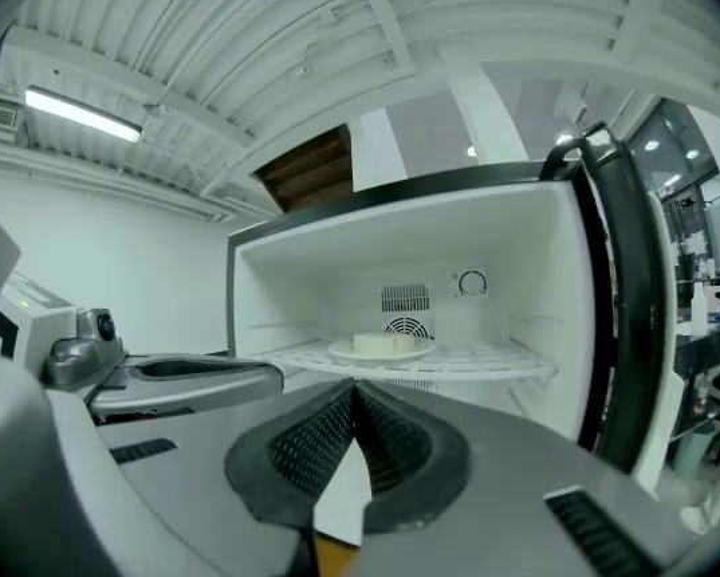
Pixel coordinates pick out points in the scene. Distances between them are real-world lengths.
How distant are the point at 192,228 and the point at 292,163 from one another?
296.2 cm

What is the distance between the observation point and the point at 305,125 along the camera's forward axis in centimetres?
214.7

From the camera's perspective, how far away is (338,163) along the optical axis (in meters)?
2.948

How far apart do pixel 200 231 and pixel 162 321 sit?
222.9 cm

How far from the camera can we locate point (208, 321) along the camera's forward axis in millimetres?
4049

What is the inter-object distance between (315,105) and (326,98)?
0.535 feet

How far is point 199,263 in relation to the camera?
3863mm

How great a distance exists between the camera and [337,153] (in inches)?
111.25

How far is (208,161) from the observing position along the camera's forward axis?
8.895 feet

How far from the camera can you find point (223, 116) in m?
1.962

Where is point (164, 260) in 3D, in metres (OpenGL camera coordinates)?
(-4.108, 0.544, -3.146)

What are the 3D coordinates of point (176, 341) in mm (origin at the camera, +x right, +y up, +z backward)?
(-3939, -1199, -3331)

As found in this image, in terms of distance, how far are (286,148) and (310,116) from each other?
70.5cm

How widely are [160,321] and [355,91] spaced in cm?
522.5

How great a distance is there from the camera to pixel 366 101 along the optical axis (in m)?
1.848

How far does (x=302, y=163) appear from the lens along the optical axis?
2948 mm

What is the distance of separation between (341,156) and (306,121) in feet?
2.936

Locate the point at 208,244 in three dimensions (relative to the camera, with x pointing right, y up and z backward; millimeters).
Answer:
(-3651, 1035, -4065)
